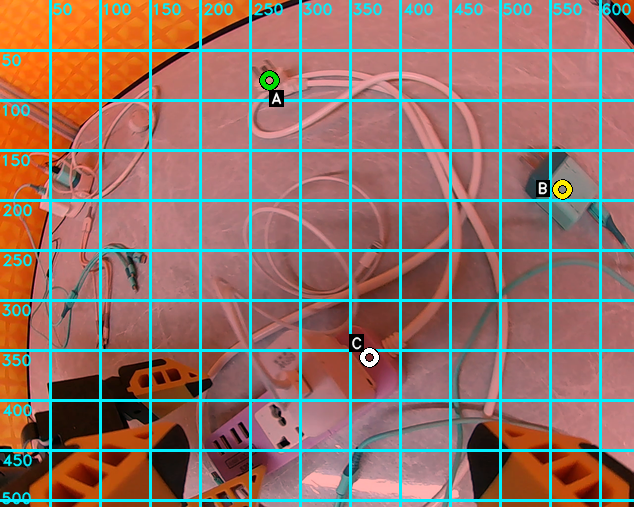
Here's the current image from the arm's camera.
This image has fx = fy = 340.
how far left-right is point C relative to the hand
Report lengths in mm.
26 mm right

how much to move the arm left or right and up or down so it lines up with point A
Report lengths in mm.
52 mm left / 123 mm up

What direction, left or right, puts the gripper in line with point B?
Right

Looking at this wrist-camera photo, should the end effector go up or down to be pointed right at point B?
Up

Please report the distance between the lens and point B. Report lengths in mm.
About 164 mm

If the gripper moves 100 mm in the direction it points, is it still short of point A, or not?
Yes

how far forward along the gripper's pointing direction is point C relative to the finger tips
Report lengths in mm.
About 88 mm

